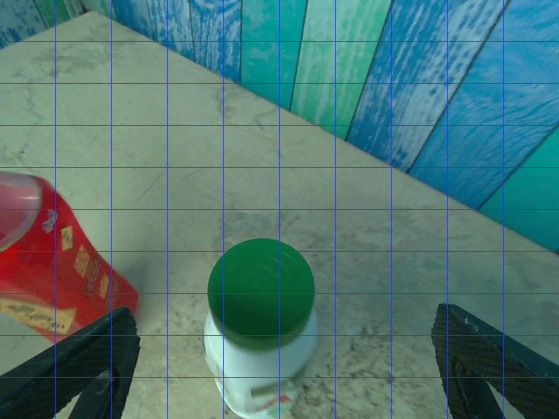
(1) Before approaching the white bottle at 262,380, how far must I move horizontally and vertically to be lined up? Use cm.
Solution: 1.0cm left, 7.4cm down
